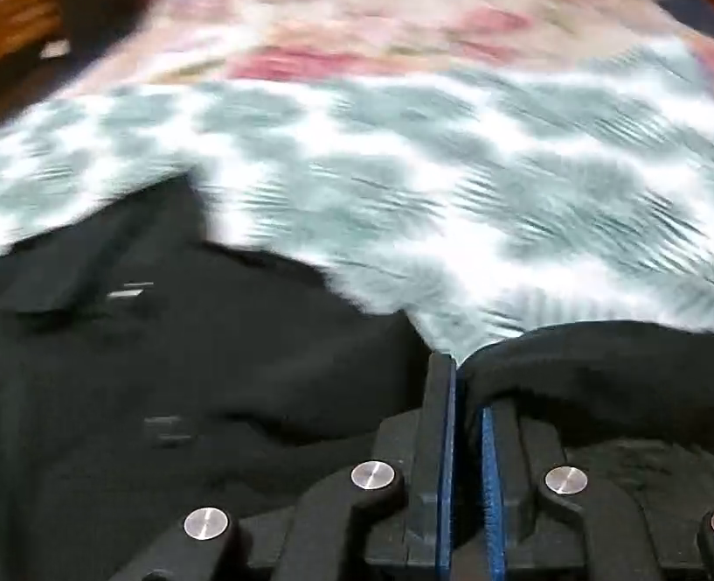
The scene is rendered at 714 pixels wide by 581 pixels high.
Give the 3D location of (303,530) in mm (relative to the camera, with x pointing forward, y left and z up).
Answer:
(70, 9, -33)

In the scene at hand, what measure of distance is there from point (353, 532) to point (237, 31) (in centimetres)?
120.1

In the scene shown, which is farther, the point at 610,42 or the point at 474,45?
the point at 474,45

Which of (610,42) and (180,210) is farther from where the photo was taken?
(610,42)

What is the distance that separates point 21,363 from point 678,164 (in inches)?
22.23

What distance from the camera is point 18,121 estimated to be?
0.876 m

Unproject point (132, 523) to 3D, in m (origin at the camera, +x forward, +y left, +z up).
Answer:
(0.245, 0.120, -0.121)

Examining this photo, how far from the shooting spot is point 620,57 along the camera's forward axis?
59.0 cm

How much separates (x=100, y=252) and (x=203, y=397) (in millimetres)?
200

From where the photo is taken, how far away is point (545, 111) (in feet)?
1.780

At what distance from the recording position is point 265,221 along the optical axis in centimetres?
46.4

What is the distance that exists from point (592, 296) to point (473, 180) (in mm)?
176

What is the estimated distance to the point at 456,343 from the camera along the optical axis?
0.322 metres

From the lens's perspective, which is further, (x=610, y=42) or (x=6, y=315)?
(x=610, y=42)

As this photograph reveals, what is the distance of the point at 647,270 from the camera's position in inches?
12.80

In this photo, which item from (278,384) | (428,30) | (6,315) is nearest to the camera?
(278,384)

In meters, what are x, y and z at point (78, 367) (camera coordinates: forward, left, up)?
(0.344, 0.199, -0.058)

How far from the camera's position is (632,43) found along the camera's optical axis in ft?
1.977

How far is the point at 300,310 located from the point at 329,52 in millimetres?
682

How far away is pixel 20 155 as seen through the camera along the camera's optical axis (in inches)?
27.62

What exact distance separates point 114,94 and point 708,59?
0.919 m

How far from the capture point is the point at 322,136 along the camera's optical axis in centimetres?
57.9

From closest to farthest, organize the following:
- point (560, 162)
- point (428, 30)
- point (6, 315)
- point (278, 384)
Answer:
1. point (278, 384)
2. point (6, 315)
3. point (560, 162)
4. point (428, 30)
